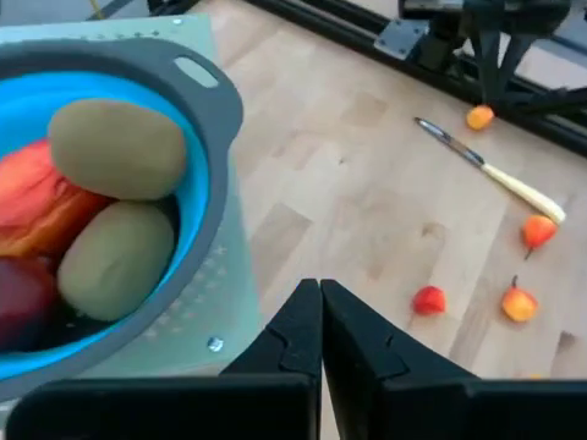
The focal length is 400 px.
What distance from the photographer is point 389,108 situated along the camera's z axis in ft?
1.837

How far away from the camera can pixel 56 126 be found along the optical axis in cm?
19.3

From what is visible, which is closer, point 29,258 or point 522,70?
point 29,258

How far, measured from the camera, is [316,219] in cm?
46.4

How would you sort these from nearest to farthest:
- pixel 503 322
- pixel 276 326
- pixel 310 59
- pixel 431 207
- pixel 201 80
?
1. pixel 276 326
2. pixel 201 80
3. pixel 503 322
4. pixel 431 207
5. pixel 310 59

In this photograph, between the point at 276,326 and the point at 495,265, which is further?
the point at 495,265

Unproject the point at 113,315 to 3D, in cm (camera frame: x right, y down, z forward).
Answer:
(-9.8, 5.2, 21.0)

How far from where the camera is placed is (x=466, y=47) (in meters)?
0.592

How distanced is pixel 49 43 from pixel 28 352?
0.587 ft

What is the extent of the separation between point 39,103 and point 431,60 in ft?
1.637

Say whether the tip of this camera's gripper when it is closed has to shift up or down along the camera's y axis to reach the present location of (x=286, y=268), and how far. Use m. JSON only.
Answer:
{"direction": "down", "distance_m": 0.032}

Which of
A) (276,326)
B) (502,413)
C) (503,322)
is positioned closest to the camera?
(502,413)

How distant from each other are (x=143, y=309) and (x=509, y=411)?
0.152 meters

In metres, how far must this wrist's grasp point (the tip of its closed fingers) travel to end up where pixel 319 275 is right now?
0.325

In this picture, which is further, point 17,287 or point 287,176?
point 287,176

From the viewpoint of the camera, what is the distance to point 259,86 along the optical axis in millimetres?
559

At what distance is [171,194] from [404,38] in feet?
1.601

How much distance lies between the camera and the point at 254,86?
0.558m

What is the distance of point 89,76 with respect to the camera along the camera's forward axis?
0.801 feet

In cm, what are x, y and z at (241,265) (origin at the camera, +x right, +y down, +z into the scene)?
(-3.5, 3.1, 26.3)

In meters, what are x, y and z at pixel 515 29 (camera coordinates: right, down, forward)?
(0.178, -0.153, 0.323)

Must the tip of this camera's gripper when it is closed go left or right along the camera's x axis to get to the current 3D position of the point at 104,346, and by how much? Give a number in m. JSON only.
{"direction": "left", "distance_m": 0.081}

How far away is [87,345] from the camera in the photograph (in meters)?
0.159

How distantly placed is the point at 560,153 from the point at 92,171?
58.5 cm

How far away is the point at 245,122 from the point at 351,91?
16.3cm

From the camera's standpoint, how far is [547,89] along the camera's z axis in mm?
576

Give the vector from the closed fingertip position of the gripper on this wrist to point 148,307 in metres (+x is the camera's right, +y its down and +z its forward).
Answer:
(-0.067, 0.016, 0.053)
